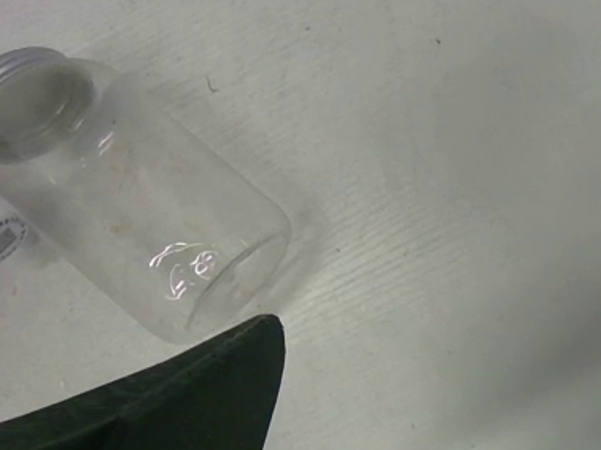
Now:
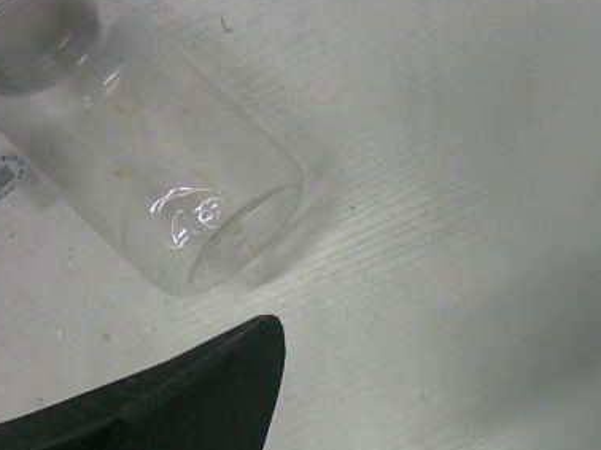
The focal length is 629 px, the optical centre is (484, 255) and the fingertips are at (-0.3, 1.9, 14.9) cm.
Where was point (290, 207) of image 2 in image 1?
[279, 254]
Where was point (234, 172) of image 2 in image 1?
[225, 223]
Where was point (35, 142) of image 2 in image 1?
[36, 204]
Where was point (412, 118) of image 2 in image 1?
[390, 164]
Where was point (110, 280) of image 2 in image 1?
[110, 331]
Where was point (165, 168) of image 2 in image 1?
[159, 222]
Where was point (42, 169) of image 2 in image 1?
[42, 228]
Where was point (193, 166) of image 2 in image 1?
[185, 219]
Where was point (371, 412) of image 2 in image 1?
[363, 444]
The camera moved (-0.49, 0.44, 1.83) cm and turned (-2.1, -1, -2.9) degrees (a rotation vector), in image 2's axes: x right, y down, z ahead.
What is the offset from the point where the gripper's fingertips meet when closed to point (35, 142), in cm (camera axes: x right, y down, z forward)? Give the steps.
Same point in image 1: (36, 204)
Lens distortion: small
Without the rotation = (36, 204) rotated by (2.1, 1, 2.9) degrees = (54, 159)
Disparity in x = 54 - 35 = 19 px
Pixels from centre = 54 - 484 = -430 px
Depth = (focal length × move right - pixels from centre × move ahead) / disparity = (629 × (-0.49) - (-430) × 1.83) / 19 = (-308.21 - (-786.9)) / 19 = 478.69 / 19 = 25.2 cm
Right of the camera ≈ -18.3 cm
Down from the camera ≈ -4.6 cm
Offset = (right, down, depth) - fingertips = (-18.3, -4.6, 25.2) - (-0.3, 1.9, 14.9) = (-18.0, -6.5, 10.3) cm
Between the fingers? no
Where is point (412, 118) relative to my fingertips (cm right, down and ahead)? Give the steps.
Same point in image 1: (390, 164)
Lens distortion: small
Without the rotation = (390, 164) rotated by (2.1, 1, 2.9) degrees = (406, 136)
Disparity in y = 136 - 118 = 18 px
Pixels from centre = 136 - 255 = -119 px
Depth = (focal length × move down - pixels from centre × move ahead) / disparity = (629 × 0.44 - (-119) × 1.83) / 18 = (276.76 - (-217.77)) / 18 = 494.53 / 18 = 27.5 cm
Right of the camera = (x - centre x) × depth / focal length = (412 - 484) × 27.5 / 629 = -3.1 cm
Down from the camera = (y - centre y) × depth / focal length = (118 - 255) × 27.5 / 629 = -6.0 cm
Offset = (right, down, depth) - fingertips = (-3.1, -6.0, 27.5) - (-0.3, 1.9, 14.9) = (-2.8, -7.9, 12.6) cm
Between the fingers? no
